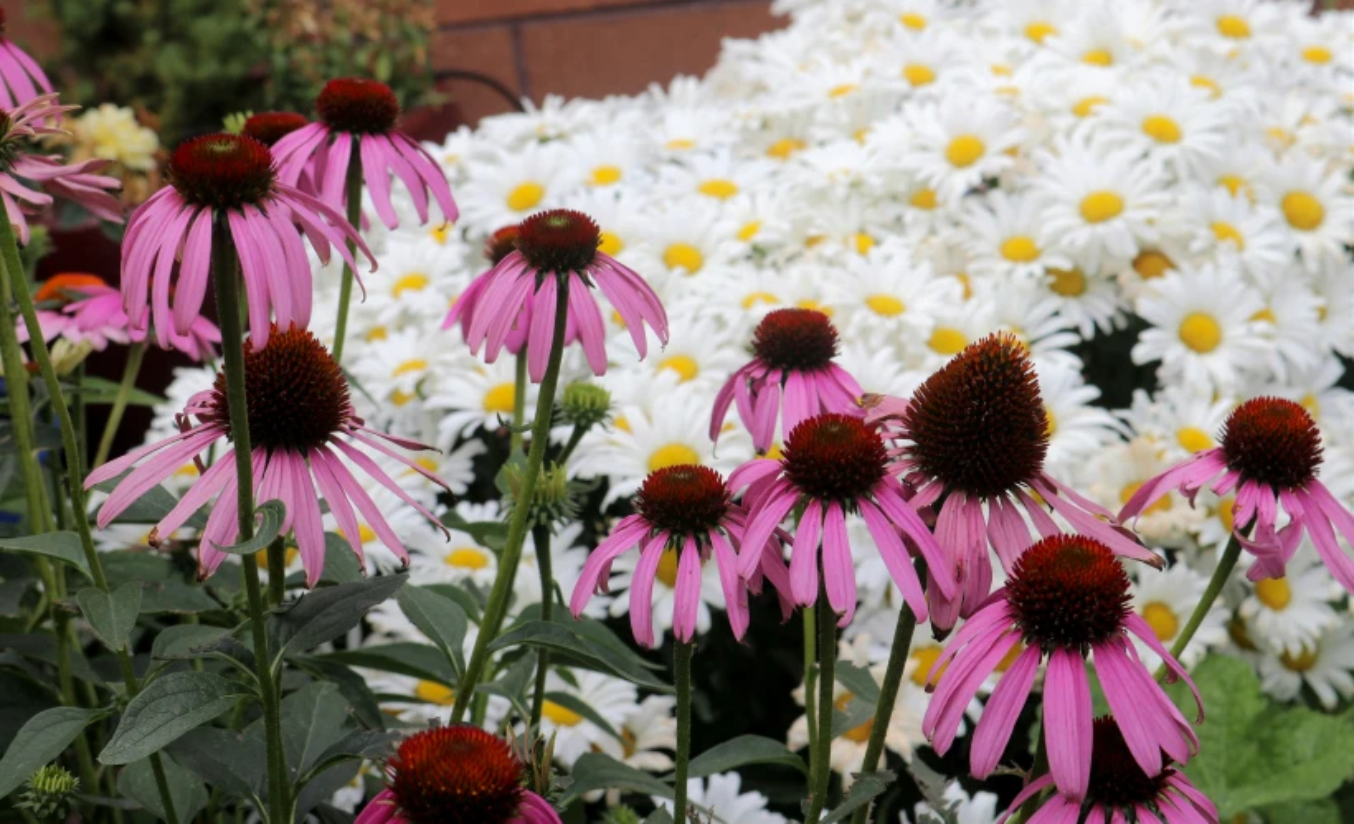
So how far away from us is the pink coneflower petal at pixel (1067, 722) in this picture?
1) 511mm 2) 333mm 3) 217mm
1

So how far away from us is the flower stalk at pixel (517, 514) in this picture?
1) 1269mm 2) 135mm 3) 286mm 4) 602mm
4

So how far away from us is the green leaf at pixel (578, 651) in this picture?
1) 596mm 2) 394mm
1

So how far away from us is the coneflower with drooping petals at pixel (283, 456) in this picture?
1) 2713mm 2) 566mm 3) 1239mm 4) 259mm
2

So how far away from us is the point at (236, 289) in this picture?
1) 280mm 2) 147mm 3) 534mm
3

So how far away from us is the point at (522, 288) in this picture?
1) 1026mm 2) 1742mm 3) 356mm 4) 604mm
4

